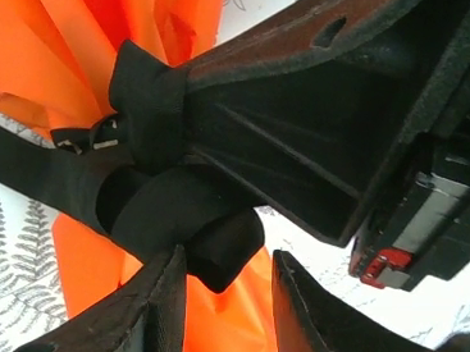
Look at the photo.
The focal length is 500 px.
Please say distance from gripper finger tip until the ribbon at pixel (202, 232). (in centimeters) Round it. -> about 1 centimeter
